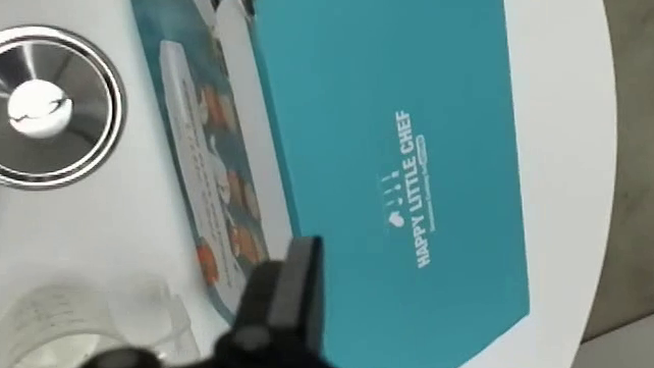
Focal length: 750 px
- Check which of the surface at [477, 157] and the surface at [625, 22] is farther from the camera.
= surface at [625, 22]
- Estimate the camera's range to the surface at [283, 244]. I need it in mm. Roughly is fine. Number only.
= 351
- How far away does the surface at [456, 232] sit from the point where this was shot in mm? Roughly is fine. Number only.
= 395
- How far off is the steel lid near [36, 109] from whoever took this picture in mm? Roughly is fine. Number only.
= 452
